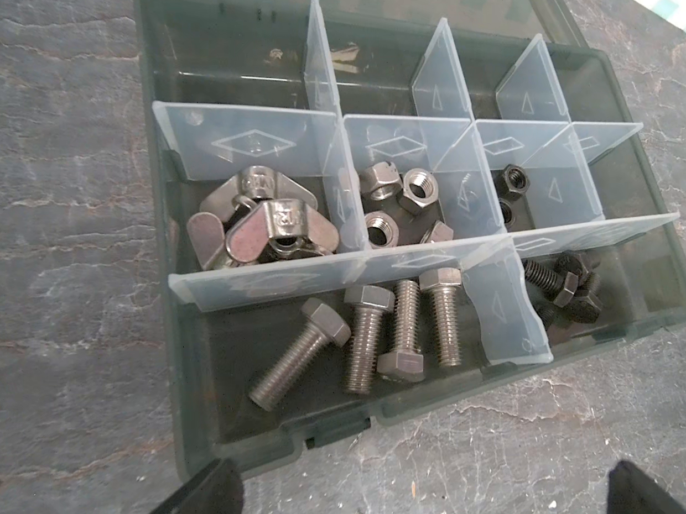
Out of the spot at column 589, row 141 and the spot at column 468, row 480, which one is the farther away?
the spot at column 589, row 141
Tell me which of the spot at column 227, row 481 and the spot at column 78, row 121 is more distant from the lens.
the spot at column 78, row 121
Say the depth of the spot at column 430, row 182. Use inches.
9.0 in
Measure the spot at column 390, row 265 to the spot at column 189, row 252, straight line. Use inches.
3.8 in
